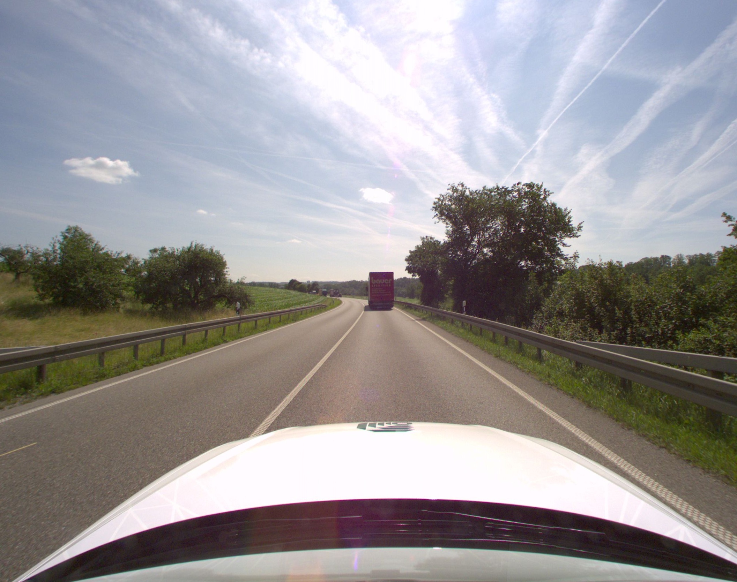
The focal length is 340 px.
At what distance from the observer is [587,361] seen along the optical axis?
5.30 metres

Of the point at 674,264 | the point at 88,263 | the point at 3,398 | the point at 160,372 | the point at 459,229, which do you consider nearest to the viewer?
the point at 3,398

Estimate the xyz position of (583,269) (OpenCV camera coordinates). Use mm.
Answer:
(8115, -788, 12454)

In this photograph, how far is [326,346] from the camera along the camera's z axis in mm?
10437

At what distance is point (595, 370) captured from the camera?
5.43 metres

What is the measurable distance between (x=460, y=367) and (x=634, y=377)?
3.12 m

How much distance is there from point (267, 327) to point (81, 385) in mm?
10619

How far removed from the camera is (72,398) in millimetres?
5547

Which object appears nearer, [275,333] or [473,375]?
[473,375]

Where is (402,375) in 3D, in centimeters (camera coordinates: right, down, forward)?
(67, 158, 641)

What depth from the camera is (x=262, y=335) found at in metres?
13.6

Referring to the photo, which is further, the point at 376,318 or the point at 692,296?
the point at 376,318

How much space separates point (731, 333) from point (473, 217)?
15671 mm

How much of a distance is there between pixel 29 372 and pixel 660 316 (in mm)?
14097

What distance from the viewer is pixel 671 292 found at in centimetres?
853

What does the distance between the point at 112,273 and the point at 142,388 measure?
33204mm

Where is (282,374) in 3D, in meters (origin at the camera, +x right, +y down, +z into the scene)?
(-1.68, 1.62, 6.70)

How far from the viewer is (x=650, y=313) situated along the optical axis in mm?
9064

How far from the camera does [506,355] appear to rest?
25.5ft

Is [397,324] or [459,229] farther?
[459,229]

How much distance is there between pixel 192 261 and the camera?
3189 cm

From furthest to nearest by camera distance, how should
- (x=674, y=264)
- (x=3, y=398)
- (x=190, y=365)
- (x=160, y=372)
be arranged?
(x=674, y=264)
(x=190, y=365)
(x=160, y=372)
(x=3, y=398)

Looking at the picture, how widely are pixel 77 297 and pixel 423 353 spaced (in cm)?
3124
